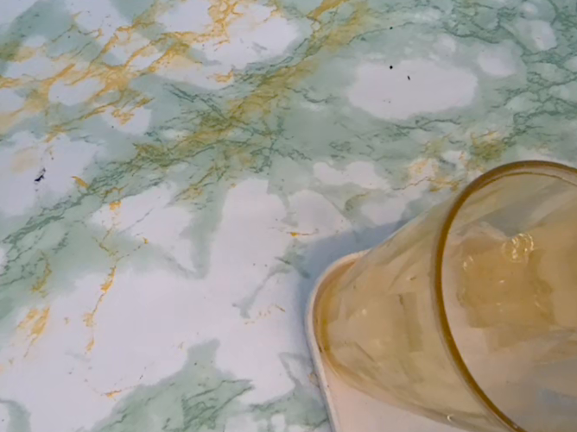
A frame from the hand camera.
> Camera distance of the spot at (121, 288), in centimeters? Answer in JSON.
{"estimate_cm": 29.6}
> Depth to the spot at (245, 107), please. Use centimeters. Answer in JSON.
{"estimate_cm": 34.0}
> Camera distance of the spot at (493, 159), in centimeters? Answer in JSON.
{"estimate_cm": 37.7}
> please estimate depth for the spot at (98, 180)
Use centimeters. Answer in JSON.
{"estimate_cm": 30.4}
